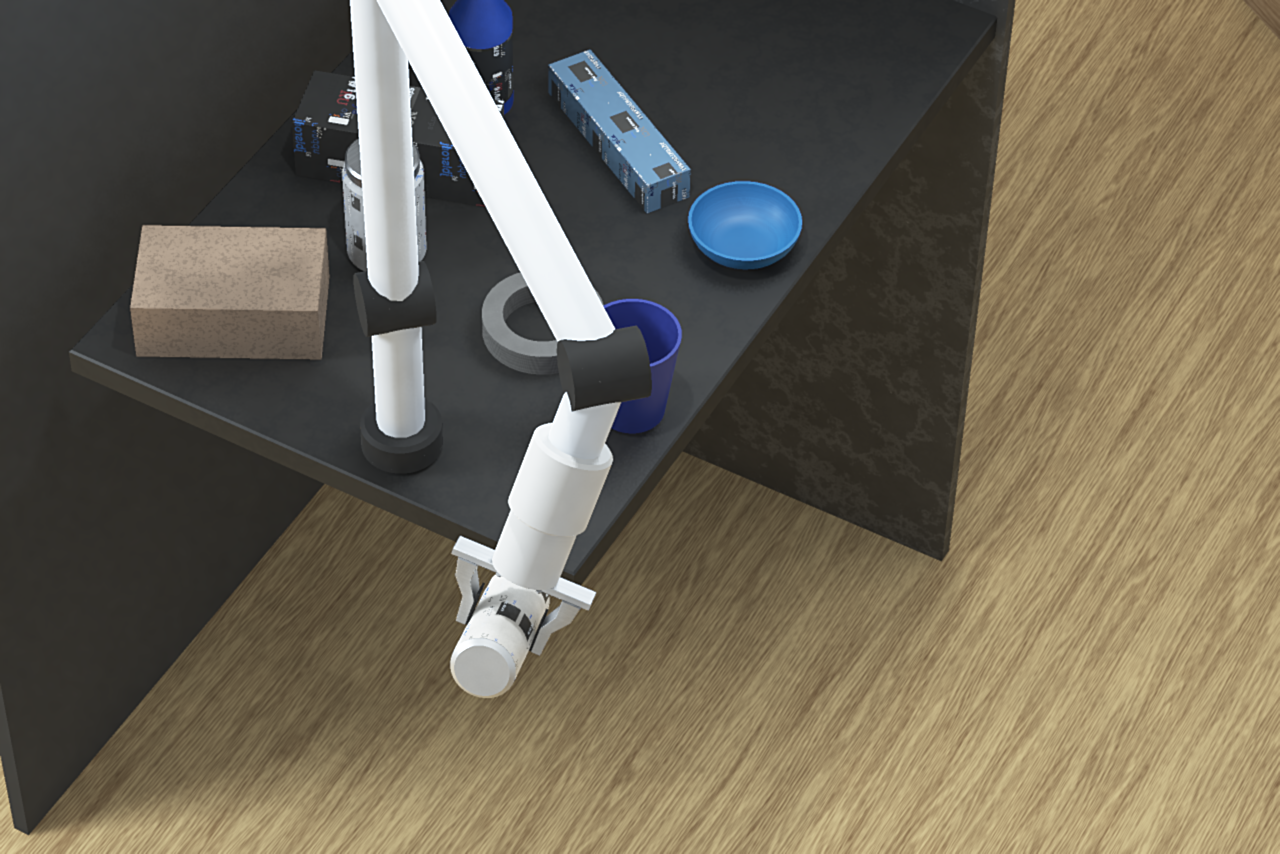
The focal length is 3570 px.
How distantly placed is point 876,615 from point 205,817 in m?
0.83

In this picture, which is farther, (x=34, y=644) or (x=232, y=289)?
(x=34, y=644)

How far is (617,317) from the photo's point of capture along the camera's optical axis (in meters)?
3.25

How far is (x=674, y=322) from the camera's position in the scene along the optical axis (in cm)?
322.8

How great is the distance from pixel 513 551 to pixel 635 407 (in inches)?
17.68

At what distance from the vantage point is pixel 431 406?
324.0cm

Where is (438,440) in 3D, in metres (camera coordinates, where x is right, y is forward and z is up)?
(-0.182, 3.227, -0.012)

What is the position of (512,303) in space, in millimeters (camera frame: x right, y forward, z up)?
(-120, 3363, 116)

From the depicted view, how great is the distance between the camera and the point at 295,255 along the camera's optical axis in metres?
3.33

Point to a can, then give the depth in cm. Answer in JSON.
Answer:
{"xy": [497, 638], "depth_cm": 281.0}

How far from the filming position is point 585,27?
3.65 meters

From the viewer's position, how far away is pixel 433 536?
431.1 centimetres

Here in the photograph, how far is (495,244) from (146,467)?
667 mm

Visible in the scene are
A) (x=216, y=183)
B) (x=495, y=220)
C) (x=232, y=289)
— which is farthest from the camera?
(x=216, y=183)

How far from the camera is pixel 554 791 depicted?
4.05 m

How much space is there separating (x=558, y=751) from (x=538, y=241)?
143.2cm

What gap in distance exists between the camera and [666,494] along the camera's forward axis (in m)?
4.36

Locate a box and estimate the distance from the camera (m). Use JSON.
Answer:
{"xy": [619, 131], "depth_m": 3.487}

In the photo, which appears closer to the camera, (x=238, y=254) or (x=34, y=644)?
(x=238, y=254)
